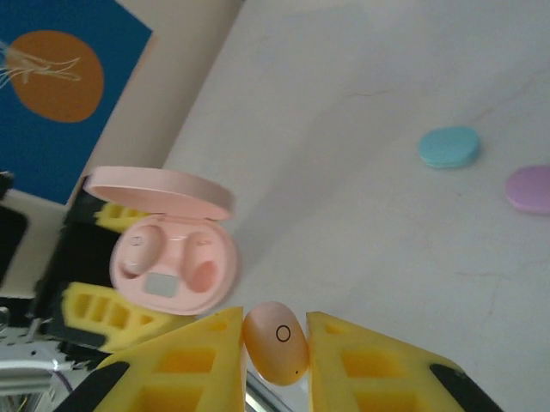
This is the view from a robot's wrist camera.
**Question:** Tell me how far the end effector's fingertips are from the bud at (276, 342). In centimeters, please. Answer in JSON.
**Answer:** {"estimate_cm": 1.2}

